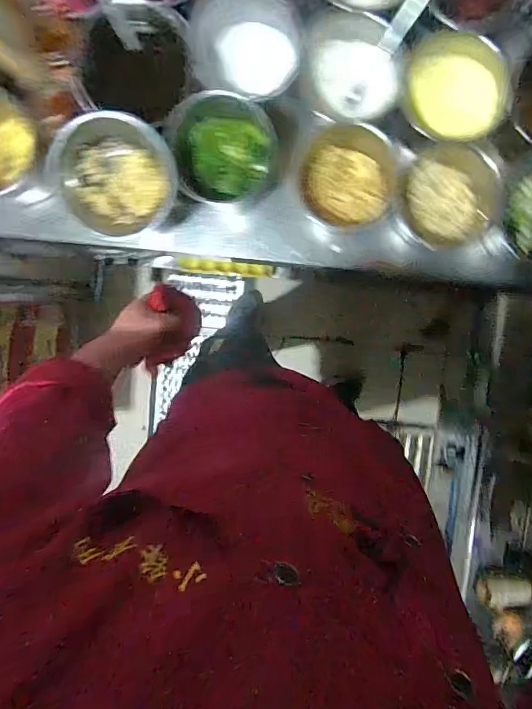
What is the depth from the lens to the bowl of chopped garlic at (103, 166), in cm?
61.4
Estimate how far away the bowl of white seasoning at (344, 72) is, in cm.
61.5
